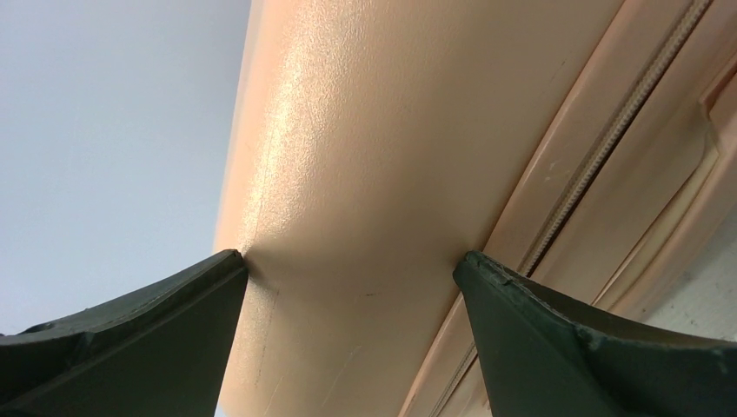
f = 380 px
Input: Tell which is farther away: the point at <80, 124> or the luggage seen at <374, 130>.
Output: I'd go with the point at <80, 124>.
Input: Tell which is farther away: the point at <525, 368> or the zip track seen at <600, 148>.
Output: I'd go with the zip track seen at <600, 148>.
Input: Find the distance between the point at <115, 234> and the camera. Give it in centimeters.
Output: I'd say 62.3cm.
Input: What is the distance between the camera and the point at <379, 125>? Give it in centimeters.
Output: Maybe 12.7cm.
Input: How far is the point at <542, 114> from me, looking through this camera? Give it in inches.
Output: Roughly 5.5in.
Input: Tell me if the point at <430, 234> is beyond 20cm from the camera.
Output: No
